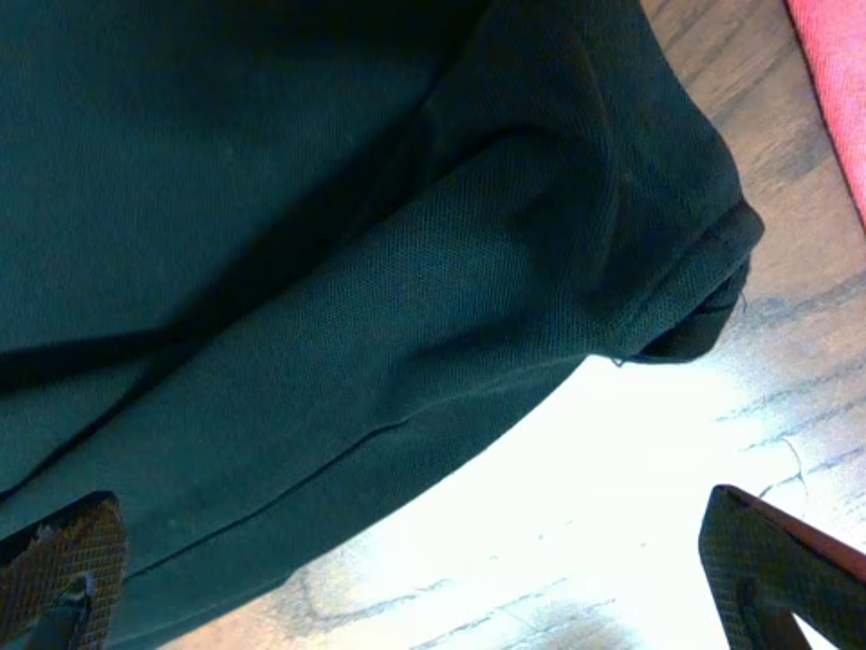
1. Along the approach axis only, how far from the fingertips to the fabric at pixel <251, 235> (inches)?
Around 4 inches to go.
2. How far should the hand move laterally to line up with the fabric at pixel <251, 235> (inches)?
It's 2 inches left.
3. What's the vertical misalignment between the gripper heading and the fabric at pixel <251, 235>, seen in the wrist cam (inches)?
1 inch up relative to the gripper axis.
